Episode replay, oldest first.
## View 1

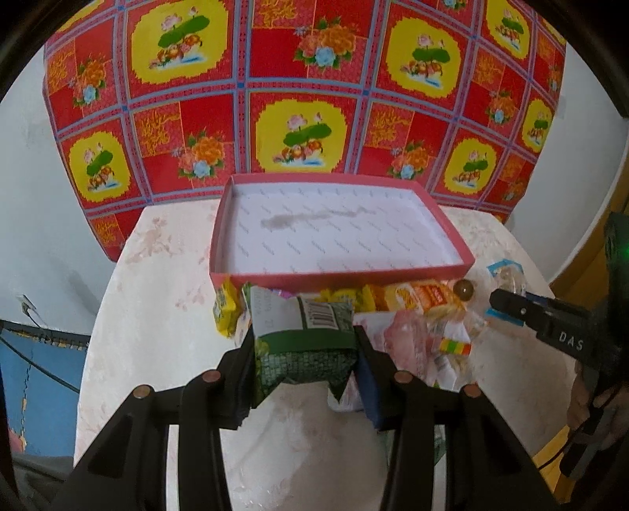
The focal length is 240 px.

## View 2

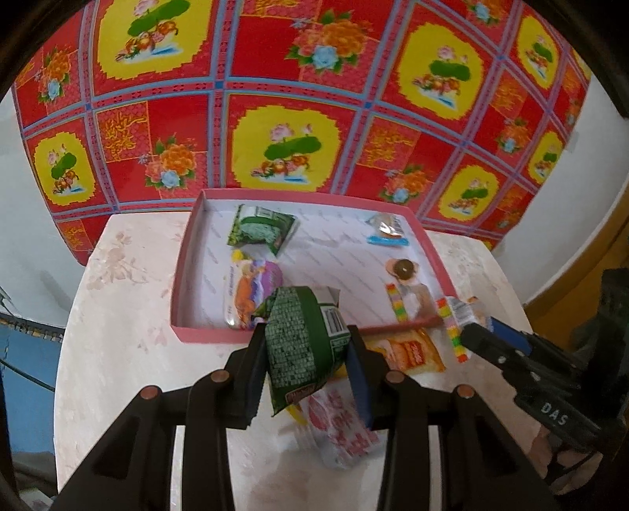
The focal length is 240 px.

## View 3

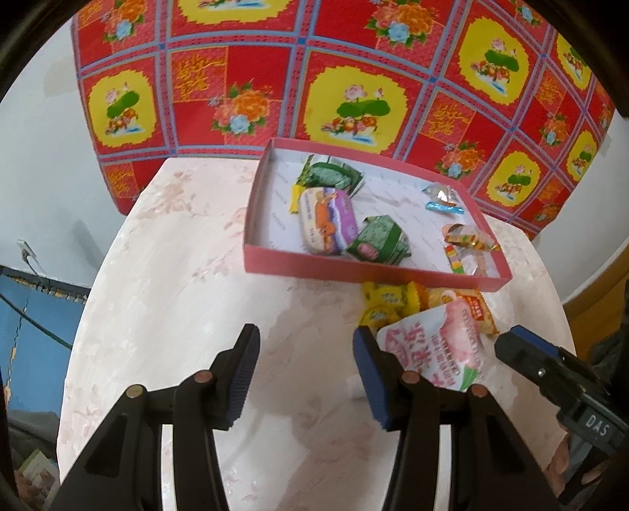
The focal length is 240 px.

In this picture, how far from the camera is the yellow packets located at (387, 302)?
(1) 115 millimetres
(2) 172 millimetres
(2)
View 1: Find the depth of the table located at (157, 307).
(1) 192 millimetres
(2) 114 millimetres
(1)
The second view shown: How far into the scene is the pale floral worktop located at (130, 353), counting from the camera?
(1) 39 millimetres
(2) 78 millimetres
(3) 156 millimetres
(3)
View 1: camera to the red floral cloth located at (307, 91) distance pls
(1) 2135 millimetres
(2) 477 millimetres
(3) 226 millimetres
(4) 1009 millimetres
(3)
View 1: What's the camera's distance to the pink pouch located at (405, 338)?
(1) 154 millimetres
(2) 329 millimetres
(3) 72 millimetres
(1)
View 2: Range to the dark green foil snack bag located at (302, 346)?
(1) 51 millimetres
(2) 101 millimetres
(2)
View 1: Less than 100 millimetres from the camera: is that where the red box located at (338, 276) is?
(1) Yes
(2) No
(2)
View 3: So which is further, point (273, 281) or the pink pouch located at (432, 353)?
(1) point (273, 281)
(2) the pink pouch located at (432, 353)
(1)
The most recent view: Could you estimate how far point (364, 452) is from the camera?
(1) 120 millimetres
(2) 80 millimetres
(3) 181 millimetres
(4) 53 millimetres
(1)
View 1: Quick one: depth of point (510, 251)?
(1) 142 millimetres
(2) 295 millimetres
(2)
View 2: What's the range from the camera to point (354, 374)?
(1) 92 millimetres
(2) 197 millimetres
(1)
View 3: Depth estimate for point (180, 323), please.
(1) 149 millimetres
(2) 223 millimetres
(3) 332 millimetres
(1)
